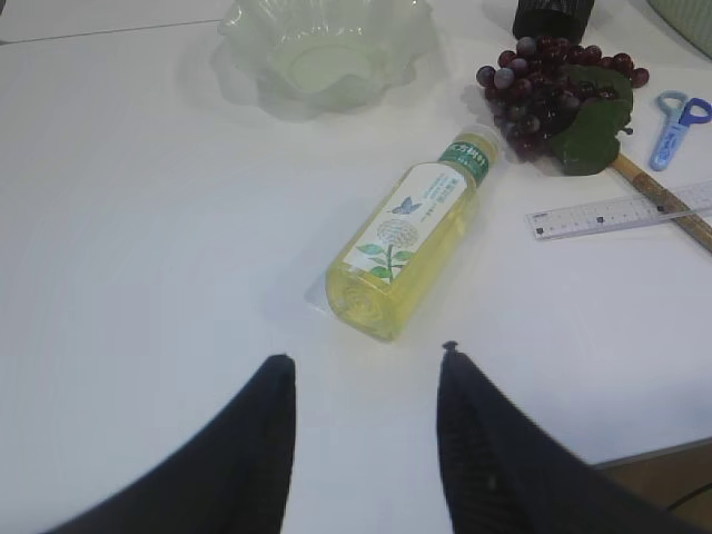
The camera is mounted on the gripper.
[request] Splitting the picture with one vertical line so the grape near column 505, row 77 and the bottle near column 379, row 278 land on different sides, which side gets the bottle near column 379, row 278: left or right?
[reply] left
[request] Which direction, left or right in the image, do you nudge the grape near column 505, row 77 to move it farther from the bottle near column 379, row 278?
[reply] right
[request] If a scanner read this picture from top to bottom, which of the grape near column 505, row 77 or the bottle near column 379, row 278 would get scanned last?
[reply] the bottle
